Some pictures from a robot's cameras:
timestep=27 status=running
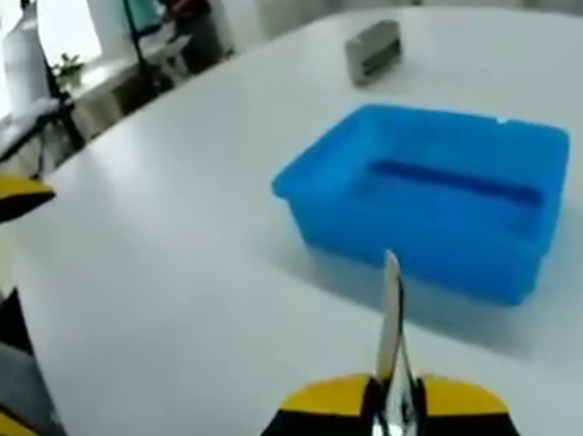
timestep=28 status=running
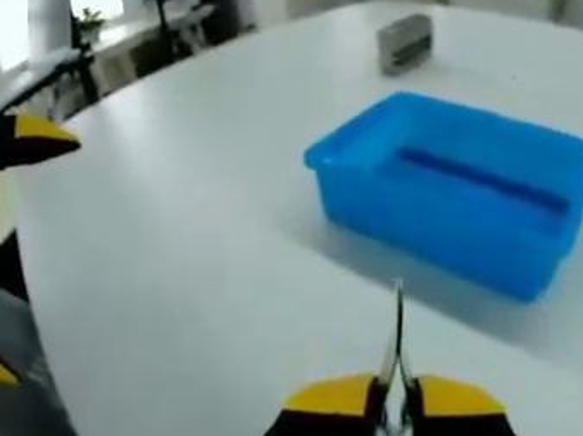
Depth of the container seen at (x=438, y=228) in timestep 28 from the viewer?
0.189 m
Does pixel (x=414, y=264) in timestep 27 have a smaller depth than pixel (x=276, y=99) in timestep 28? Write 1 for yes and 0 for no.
1
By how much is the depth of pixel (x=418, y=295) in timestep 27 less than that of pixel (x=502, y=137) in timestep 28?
0.033 m
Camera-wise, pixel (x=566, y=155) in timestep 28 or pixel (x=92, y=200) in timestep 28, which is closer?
Pixel (x=566, y=155) in timestep 28
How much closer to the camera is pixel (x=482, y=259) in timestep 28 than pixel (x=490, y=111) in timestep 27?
0.159 m
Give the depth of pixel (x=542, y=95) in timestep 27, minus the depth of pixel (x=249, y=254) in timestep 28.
0.079 m
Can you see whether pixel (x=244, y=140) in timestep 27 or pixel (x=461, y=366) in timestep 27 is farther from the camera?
Pixel (x=244, y=140) in timestep 27
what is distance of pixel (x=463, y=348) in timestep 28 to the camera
0.167 m
